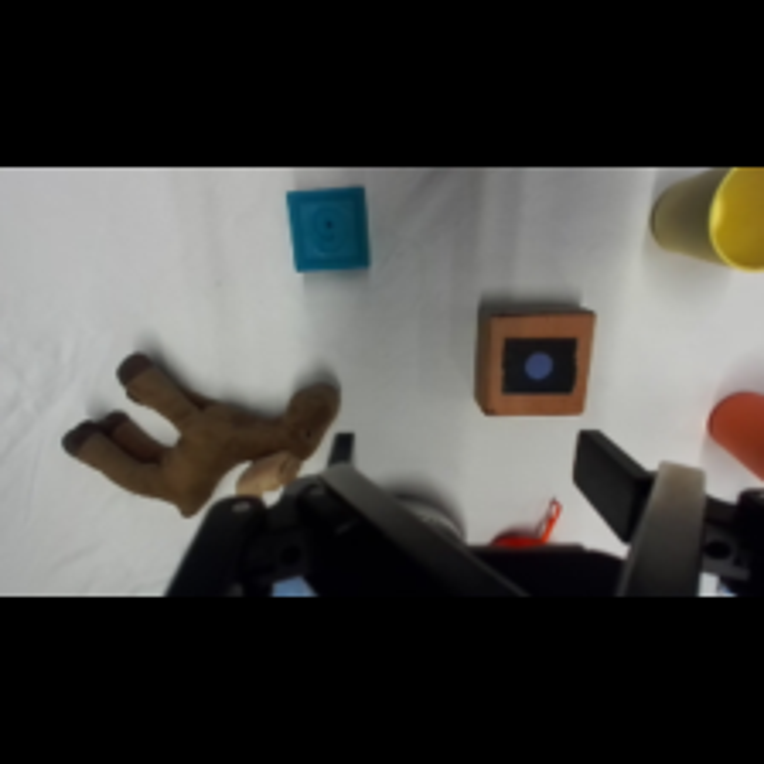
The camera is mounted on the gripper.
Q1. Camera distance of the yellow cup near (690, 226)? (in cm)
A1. 29.2

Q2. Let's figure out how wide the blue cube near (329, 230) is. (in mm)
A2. 52

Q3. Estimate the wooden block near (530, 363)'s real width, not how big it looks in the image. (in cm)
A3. 9.0

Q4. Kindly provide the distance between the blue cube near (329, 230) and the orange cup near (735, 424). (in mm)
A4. 389

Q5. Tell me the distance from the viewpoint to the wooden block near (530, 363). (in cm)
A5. 34.2

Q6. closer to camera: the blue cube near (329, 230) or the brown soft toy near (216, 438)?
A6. blue cube

